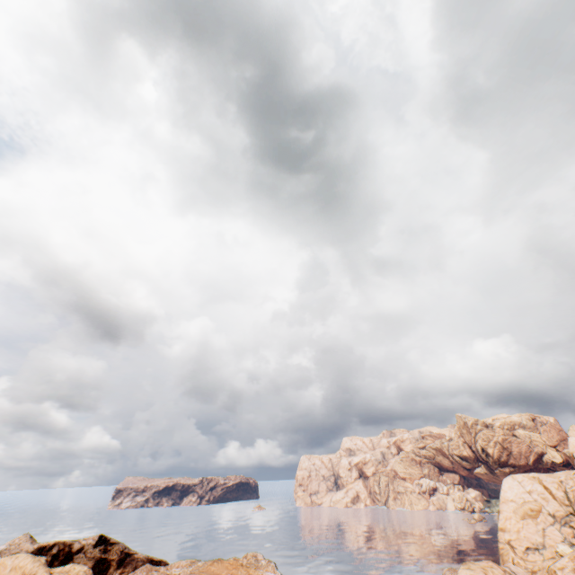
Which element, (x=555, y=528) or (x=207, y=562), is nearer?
(x=207, y=562)

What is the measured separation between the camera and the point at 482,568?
4212cm

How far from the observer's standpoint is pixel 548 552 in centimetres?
6444

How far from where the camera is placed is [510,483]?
7744 centimetres

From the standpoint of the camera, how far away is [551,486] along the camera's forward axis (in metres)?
69.8

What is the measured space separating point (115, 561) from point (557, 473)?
361ft

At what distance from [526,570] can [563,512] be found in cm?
1545

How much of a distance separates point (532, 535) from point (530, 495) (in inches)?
330

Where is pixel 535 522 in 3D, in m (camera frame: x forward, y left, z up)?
(69.25, -59.62, -56.59)

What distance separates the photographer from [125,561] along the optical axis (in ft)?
218

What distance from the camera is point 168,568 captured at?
49.2 m

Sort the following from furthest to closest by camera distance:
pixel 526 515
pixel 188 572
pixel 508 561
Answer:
pixel 526 515 > pixel 508 561 > pixel 188 572

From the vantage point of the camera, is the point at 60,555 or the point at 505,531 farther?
the point at 505,531

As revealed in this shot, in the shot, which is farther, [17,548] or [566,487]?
[566,487]

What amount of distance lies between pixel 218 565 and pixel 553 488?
80.5m

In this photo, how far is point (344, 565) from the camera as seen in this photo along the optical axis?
74.7m

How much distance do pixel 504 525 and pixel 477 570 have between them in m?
44.4

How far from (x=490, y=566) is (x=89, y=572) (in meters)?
66.8

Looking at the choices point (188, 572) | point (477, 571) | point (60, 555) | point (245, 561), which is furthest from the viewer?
point (60, 555)

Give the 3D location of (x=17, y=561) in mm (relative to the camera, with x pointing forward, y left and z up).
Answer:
(49188, 46190, -46805)

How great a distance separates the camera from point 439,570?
7062 centimetres

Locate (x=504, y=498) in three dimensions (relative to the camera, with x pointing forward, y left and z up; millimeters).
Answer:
(76188, -57498, -55831)

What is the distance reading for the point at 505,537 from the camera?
232ft
